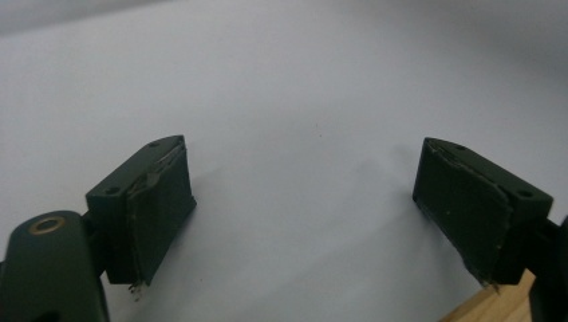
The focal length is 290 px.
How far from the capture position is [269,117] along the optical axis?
0.126 metres

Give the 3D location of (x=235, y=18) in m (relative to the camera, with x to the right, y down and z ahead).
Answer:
(-0.028, -0.083, 0.168)

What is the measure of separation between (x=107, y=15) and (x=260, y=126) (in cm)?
12.4

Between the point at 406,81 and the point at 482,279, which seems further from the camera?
the point at 406,81

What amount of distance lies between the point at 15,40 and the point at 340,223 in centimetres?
19.0

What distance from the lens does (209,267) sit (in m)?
0.091

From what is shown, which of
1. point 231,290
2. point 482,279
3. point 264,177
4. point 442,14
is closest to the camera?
point 482,279

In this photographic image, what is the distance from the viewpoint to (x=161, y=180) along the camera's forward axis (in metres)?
0.071

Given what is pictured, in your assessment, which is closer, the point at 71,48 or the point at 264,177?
the point at 264,177

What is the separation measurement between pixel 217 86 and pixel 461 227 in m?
0.112

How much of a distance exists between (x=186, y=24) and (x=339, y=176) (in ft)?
0.408

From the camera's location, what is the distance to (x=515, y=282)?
0.064m

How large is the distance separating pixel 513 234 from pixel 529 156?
80mm

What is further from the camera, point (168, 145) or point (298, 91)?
point (298, 91)

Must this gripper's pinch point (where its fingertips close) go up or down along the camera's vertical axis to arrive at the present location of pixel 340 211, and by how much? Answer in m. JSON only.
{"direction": "down", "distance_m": 0.022}

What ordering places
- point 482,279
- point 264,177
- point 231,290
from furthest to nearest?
1. point 264,177
2. point 231,290
3. point 482,279

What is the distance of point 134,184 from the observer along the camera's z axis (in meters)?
0.062

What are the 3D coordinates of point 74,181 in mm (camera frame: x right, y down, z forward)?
(-78, 8, 107)

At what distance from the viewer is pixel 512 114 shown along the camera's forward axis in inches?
5.15

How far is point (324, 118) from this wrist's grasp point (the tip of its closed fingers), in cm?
2.7

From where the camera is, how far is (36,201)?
103mm

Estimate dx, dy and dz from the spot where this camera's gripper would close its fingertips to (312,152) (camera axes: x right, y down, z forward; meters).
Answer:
(0.007, 0.001, 0.009)

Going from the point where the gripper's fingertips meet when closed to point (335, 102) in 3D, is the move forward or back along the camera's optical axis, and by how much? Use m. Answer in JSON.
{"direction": "forward", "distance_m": 0.024}

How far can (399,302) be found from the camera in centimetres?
8.7

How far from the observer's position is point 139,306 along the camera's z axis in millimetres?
85

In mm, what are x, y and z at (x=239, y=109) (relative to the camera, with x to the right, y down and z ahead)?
(-20, -23, 129)

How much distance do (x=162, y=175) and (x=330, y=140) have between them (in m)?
0.070
